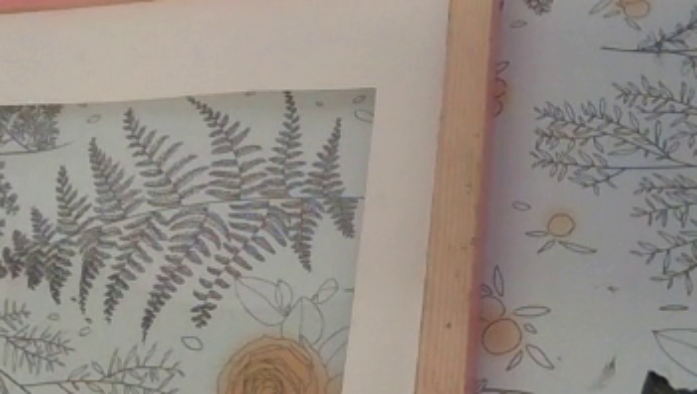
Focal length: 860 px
camera-to-point (279, 263) distance: 31.3 centimeters
depth to point (582, 6): 32.4 centimeters
point (437, 365) or point (64, 174) nearer camera: Point (437, 365)
point (293, 233) observed depth: 31.6 centimeters
point (680, 188) camera distance: 28.7 centimeters
